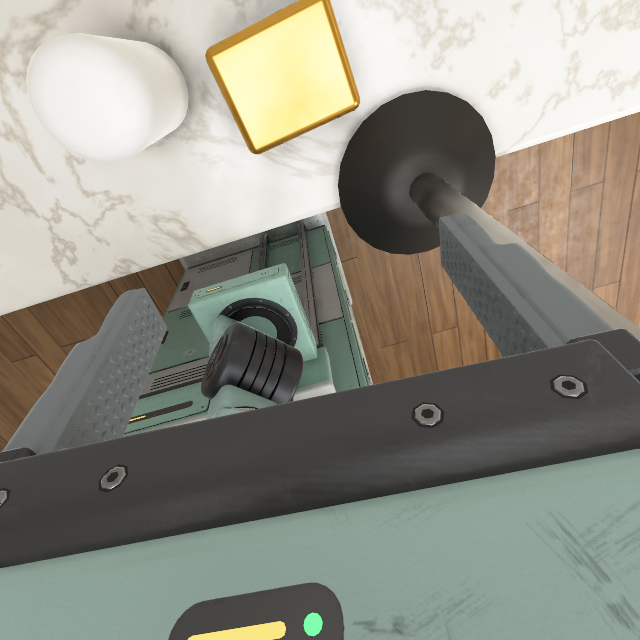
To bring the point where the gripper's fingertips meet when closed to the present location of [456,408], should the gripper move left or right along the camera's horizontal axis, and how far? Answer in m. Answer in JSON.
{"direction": "right", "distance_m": 0.030}

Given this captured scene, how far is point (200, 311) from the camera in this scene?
0.651 m

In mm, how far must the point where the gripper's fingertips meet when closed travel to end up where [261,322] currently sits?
528

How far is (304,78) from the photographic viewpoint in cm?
48.3

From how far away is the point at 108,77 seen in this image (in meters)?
0.371

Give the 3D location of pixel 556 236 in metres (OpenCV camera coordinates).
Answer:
(1.032, -0.364, 1.730)

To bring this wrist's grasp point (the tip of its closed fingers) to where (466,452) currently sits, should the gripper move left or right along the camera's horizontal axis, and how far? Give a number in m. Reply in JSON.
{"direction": "right", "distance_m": 0.029}

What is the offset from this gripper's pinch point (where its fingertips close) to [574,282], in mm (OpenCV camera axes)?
(202, -11, 148)

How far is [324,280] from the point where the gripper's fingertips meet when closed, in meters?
0.941

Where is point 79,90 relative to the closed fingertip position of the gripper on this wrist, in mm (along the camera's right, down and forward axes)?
(-216, -198, 220)

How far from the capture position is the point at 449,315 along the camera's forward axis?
1.917 m

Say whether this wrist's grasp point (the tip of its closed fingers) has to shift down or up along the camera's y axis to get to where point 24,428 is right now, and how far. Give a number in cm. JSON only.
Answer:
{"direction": "down", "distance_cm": 4.4}

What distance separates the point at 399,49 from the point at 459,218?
1.804ft

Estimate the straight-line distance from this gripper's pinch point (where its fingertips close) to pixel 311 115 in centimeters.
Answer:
43.0

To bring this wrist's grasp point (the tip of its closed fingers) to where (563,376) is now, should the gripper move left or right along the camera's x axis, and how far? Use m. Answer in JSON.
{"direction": "right", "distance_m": 0.046}

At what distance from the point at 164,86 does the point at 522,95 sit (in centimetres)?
51.3

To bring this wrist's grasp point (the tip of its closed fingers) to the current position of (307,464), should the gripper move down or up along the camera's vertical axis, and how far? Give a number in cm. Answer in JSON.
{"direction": "down", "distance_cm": 3.8}

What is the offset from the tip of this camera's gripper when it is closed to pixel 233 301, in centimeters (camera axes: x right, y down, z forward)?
(-13.1, -1.3, 49.4)

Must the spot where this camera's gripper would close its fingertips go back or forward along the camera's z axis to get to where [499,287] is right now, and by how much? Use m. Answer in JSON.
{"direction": "back", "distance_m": 0.050}

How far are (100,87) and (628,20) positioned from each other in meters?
0.699
